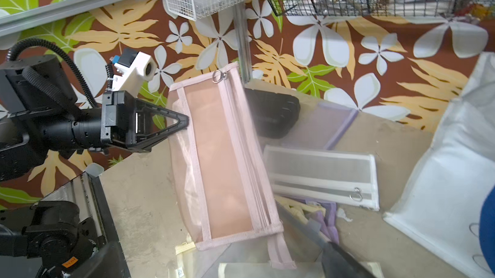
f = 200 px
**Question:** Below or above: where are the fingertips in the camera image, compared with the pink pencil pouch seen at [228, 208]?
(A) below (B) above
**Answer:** (A)

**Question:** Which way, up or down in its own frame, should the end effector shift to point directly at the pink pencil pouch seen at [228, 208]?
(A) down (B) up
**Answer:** (A)

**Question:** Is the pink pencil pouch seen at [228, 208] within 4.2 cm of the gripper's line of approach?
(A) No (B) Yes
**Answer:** (A)

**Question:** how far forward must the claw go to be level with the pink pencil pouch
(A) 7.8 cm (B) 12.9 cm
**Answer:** (B)

